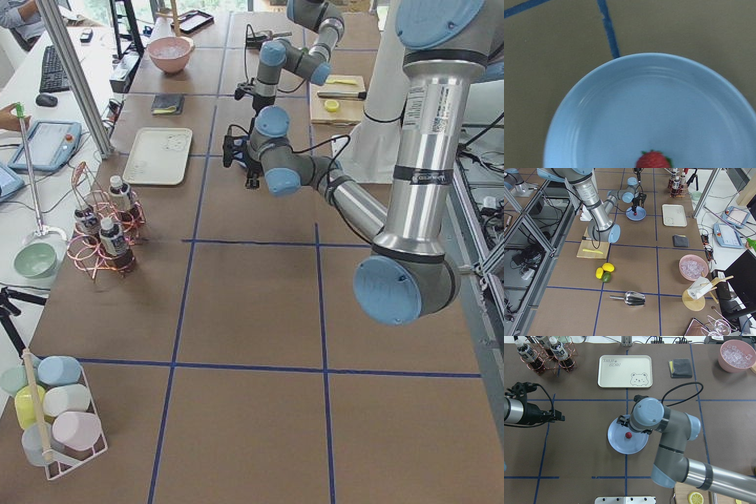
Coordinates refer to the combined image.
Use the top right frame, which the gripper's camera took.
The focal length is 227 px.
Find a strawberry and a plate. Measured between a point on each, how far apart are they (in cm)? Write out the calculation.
Strawberry: pixel (653, 163), depth ≈ 20.4 cm
Plate: pixel (662, 97), depth ≈ 21.7 cm
Offset across the image ≈ 5.7 cm
Depth offset = 21.7 − 20.4 = 1.3 cm
Distance = √(offset across the image² + depth offset²) = √(5.7² + 1.3²) = 5.8 cm
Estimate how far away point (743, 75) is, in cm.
20.9
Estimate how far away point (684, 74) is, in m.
0.204
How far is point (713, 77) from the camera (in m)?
0.195
